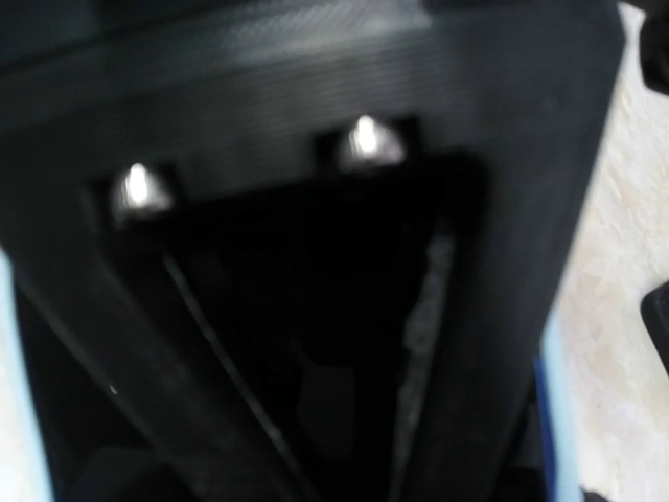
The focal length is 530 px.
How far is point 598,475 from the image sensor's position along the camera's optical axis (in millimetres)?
231

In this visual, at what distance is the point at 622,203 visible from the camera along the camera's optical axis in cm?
31.8

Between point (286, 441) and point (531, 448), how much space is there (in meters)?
0.031

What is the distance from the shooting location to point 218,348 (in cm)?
6.2

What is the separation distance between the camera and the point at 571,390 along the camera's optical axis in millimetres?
244

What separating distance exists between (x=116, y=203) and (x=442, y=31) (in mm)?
32

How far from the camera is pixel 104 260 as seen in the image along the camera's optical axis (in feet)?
0.158

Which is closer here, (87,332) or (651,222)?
(87,332)

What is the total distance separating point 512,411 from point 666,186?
1.243 ft

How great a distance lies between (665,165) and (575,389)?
0.219 m

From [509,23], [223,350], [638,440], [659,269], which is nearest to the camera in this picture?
[509,23]

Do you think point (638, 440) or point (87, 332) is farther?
point (638, 440)

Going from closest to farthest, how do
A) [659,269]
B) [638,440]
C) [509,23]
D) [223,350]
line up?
[509,23] → [223,350] → [638,440] → [659,269]

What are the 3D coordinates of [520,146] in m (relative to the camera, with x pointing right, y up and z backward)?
(0.016, 0.009, -0.044)

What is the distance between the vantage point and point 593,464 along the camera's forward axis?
0.233 m

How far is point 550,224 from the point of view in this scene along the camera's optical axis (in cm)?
4.6

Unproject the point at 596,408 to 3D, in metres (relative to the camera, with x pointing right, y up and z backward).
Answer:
(0.135, -0.079, -0.246)

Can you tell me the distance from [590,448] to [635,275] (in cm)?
11.7

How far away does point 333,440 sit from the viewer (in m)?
0.070

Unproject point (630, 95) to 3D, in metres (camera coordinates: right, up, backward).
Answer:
(0.238, 0.123, -0.378)

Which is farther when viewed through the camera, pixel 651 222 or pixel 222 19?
pixel 651 222

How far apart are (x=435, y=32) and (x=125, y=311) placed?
0.124ft

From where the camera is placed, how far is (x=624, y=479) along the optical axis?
0.777ft
